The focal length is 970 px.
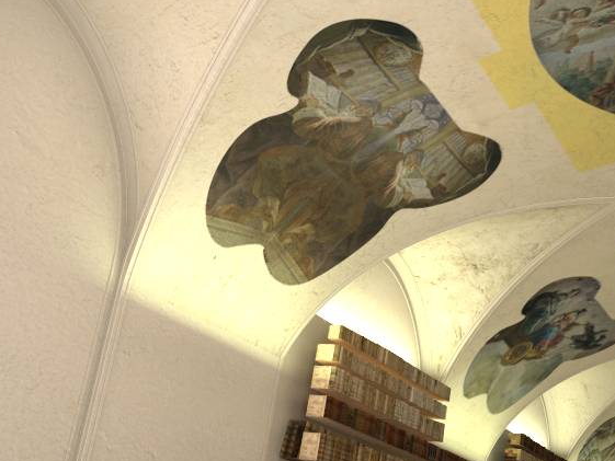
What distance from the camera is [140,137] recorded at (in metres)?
10.3

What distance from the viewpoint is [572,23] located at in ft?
32.8

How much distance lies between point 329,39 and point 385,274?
253 inches

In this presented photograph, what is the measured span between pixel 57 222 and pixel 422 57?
4092 mm

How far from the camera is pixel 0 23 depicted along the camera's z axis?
30.0 feet

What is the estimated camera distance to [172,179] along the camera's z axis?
10206 millimetres

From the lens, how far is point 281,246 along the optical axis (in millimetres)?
11853

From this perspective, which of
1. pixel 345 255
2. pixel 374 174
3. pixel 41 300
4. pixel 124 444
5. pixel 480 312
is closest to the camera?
pixel 41 300

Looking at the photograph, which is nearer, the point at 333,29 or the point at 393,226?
the point at 333,29

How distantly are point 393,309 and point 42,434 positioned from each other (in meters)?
7.53

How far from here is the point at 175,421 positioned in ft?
35.7

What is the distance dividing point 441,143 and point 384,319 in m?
4.50

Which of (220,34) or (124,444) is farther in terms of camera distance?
(124,444)

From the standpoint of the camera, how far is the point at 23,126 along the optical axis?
367 inches

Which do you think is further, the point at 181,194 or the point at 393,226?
the point at 393,226

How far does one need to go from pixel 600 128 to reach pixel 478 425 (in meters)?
8.03

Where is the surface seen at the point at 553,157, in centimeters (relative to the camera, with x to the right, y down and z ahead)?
(320, -96, 1249)

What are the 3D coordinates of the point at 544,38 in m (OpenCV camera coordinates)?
(2.53, -2.05, 10.25)

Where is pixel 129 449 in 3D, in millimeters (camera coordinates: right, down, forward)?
(-1830, 2275, 10240)

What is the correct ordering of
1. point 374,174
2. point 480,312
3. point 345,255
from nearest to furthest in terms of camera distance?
point 374,174 → point 345,255 → point 480,312

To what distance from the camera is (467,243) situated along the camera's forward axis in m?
15.1

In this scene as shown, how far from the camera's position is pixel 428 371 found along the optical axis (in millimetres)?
16615

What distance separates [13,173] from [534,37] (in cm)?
541
